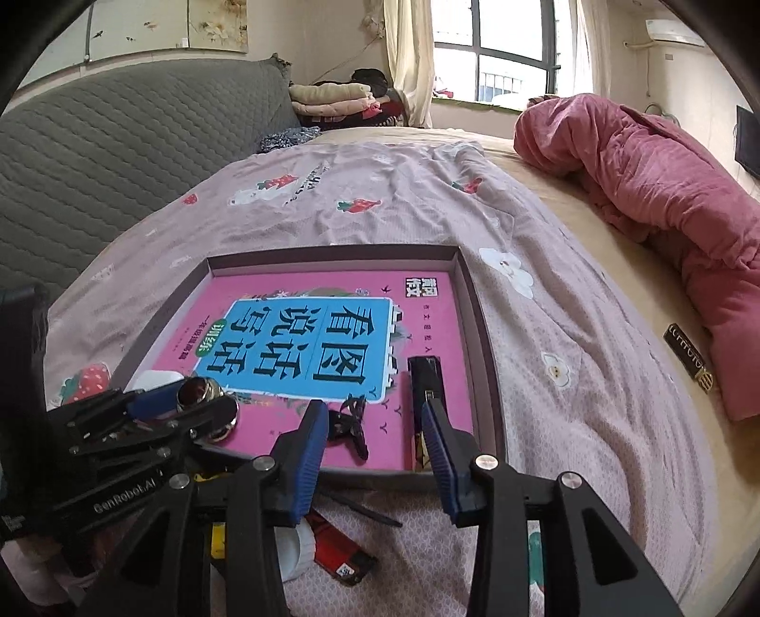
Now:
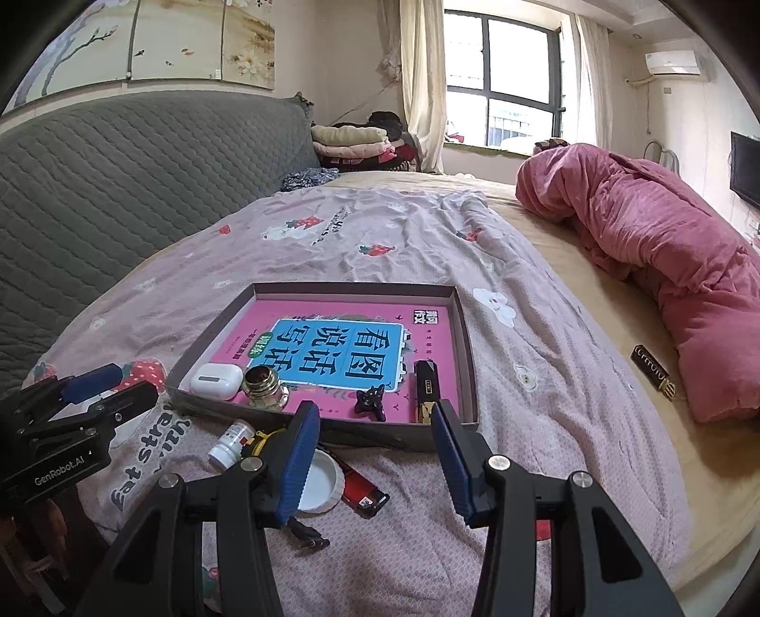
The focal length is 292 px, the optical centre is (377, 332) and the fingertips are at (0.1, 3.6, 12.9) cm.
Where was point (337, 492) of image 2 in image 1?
[307, 557]
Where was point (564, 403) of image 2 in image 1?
[604, 406]
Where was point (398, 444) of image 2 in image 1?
[389, 485]
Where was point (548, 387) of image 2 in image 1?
[584, 383]
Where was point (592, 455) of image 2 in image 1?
[636, 478]
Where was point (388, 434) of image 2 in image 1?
[374, 474]
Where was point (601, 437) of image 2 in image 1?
[644, 451]
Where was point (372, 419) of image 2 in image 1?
[350, 450]
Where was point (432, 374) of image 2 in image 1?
[434, 380]
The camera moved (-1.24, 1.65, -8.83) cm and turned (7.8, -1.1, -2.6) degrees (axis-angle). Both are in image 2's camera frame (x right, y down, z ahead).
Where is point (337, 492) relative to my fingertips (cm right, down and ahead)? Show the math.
In image 1: (307, 557)
Lens distortion: too large to triangulate
Estimated depth ≈ 18.6 cm
Right of the camera ≈ -2.9 cm
Down from the camera ≈ 11.5 cm
From the fingertips = (right, down, depth) − fingertips = (-2.9, 11.5, 18.6) − (0.1, 3.6, 12.9) = (-3.0, 7.9, 5.7) cm
Would closing now pinch that exact spot? no
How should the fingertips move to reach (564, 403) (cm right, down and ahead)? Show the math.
In image 1: (604, 406)
Lens distortion: too large to triangulate
Estimated depth ≈ 24.7 cm
Right of the camera ≈ 19.0 cm
Down from the camera ≈ 7.2 cm
From the fingertips = (right, down, depth) − fingertips = (19.0, 7.2, 24.7) − (0.1, 3.6, 12.9) = (18.9, 3.6, 11.8) cm
Would closing now pinch that exact spot? no
